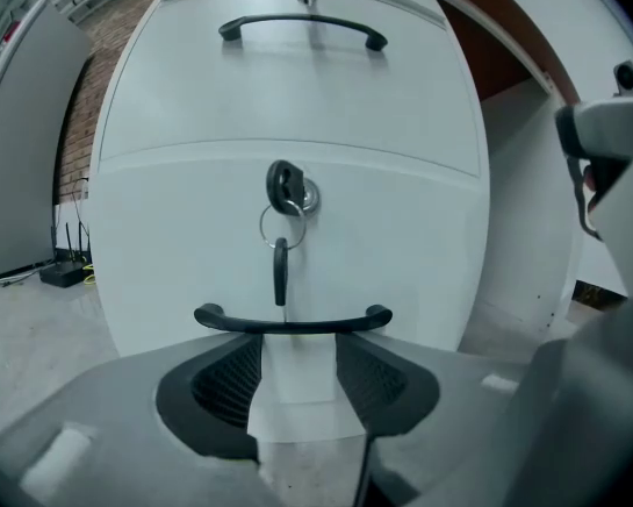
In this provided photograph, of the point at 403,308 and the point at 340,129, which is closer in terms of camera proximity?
the point at 340,129

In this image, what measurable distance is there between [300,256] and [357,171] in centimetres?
5.8

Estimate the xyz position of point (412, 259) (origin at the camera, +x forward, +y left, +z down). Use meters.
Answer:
(0.110, -0.064, 0.005)

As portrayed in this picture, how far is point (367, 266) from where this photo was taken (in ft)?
0.34

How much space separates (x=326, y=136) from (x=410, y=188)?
6.1cm

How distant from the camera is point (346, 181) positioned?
0.301ft

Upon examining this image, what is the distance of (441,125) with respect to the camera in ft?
0.32

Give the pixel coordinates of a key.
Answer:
(281, 272)

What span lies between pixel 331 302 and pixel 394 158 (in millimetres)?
97

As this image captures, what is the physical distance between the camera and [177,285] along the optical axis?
0.09 m

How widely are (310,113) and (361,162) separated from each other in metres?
0.04

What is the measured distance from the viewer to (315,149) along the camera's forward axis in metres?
0.09

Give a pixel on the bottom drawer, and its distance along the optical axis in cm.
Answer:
(170, 247), 8.7 cm

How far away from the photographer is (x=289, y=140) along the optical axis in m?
0.09

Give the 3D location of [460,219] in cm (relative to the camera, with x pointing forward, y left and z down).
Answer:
(11.2, -11.0, -2.5)

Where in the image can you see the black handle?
(293, 328)

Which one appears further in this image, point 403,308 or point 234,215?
point 403,308

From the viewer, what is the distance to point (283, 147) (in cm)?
8.6

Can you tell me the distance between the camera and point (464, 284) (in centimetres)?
12.2
